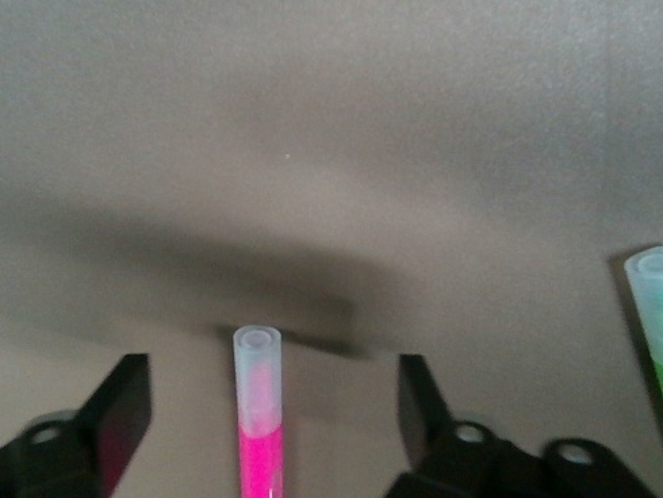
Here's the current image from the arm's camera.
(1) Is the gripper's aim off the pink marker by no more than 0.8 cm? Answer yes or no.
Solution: no
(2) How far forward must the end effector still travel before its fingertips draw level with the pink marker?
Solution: 1.3 cm
